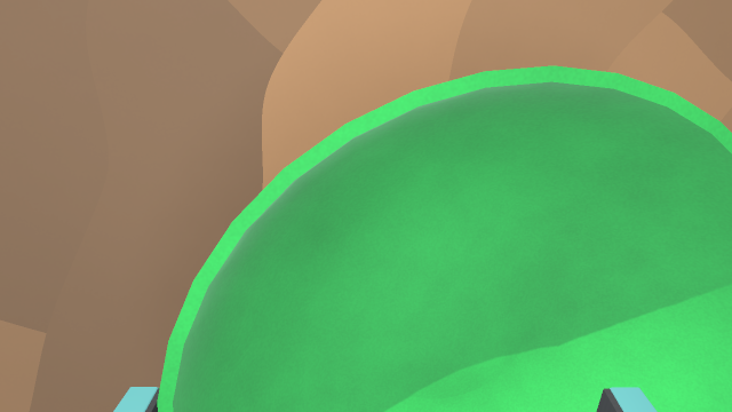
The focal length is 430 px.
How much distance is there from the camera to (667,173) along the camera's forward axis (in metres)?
0.11

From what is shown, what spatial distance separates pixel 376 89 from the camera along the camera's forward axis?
126 mm

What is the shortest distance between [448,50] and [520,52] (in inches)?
0.90

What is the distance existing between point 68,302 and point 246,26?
0.317 feet

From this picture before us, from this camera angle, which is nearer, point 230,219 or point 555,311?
point 230,219

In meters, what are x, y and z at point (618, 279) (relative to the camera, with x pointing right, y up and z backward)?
(0.083, -0.024, -0.142)

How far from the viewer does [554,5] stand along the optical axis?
12.8 centimetres

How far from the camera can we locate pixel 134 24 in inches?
4.39

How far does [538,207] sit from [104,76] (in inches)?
5.15

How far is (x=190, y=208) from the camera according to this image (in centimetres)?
12.7

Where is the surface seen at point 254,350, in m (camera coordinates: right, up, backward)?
(-0.031, -0.041, -0.121)

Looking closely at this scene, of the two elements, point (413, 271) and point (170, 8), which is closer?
point (170, 8)

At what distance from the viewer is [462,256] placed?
14.1 centimetres

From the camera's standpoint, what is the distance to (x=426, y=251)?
0.14 metres

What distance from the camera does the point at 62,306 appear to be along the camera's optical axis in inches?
5.05

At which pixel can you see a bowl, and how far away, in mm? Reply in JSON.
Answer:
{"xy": [477, 259], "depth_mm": 142}

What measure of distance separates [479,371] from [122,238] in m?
0.13
